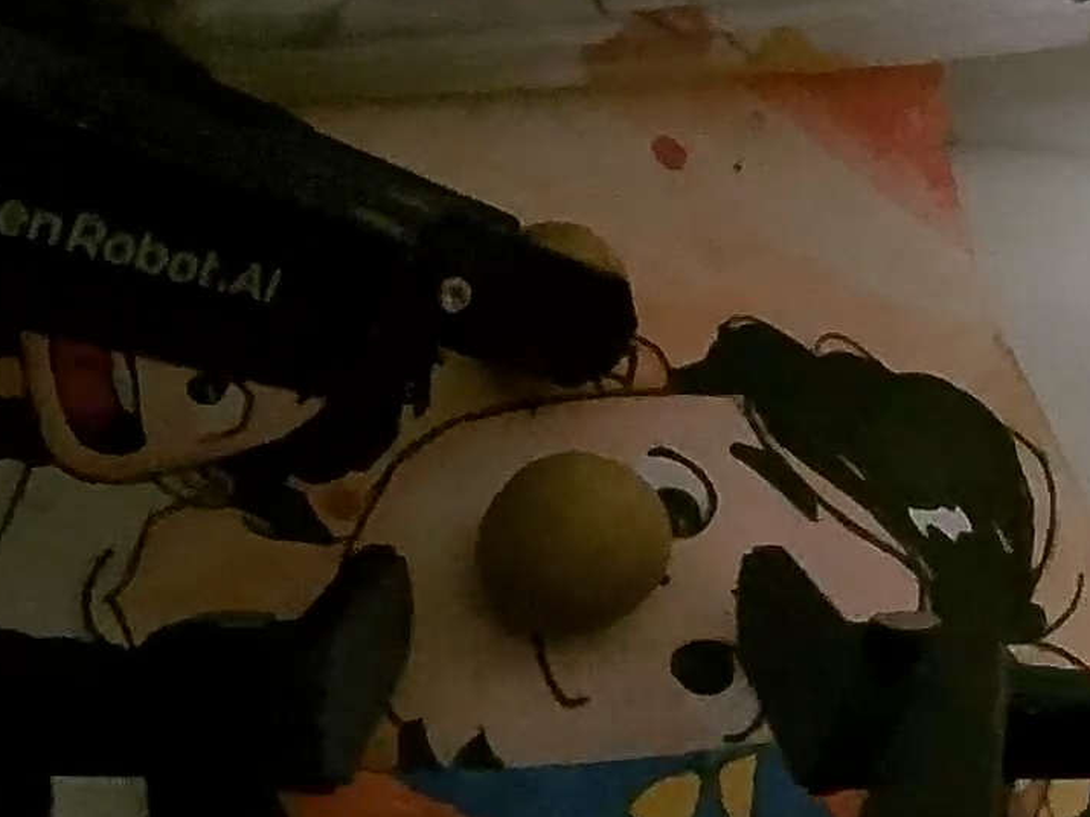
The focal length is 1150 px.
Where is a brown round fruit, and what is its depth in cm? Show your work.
Pixel: (575, 538)
Endpoints: (505, 483), (632, 611)
Size in the image = √((632 - 505)² + (611 - 483)²) = 180 px
Real size ≈ 2.6 cm
Depth = focal length · real size / size in the image = 1150 · 2.6 / 180 = 16.6 cm
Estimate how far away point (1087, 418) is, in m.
0.199
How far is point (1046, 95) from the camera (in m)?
0.240
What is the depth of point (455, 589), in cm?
17.0
